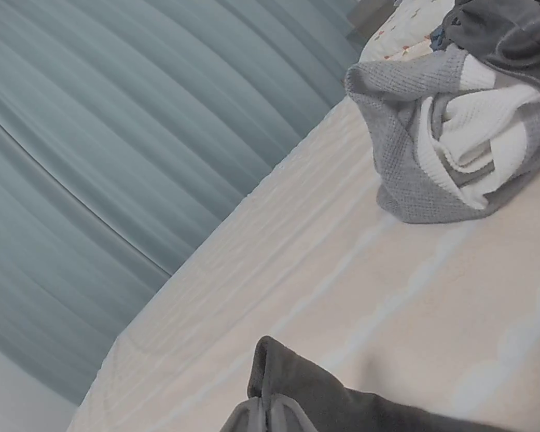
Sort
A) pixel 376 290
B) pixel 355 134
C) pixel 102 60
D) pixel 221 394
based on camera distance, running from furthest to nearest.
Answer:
pixel 102 60 > pixel 355 134 > pixel 221 394 > pixel 376 290

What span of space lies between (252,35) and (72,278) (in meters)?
1.629

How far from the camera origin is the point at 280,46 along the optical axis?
1.196 metres

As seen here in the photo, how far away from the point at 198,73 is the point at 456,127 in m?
1.259

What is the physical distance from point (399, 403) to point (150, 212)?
1375mm

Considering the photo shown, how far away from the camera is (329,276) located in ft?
0.786

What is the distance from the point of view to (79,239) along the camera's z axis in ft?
4.227

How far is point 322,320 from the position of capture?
201 millimetres

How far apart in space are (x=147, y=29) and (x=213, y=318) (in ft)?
4.362

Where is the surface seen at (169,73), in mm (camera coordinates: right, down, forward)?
(-450, -668, 1148)

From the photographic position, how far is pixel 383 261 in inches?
7.89

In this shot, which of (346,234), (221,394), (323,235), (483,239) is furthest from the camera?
(323,235)

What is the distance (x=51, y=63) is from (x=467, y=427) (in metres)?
1.746

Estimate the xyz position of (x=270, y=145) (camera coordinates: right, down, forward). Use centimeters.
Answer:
(0.4, -33.5, 128.9)

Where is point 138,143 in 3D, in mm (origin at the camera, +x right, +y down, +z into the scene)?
(-626, -364, 1211)

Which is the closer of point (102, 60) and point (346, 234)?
point (346, 234)

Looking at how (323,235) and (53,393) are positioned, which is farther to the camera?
(53,393)

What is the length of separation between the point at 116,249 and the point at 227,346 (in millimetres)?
1301

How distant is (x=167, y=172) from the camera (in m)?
1.264

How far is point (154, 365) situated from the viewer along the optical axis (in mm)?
414

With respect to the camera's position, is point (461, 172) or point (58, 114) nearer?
point (461, 172)

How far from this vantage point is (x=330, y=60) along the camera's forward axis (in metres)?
1.275

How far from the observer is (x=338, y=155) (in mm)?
490
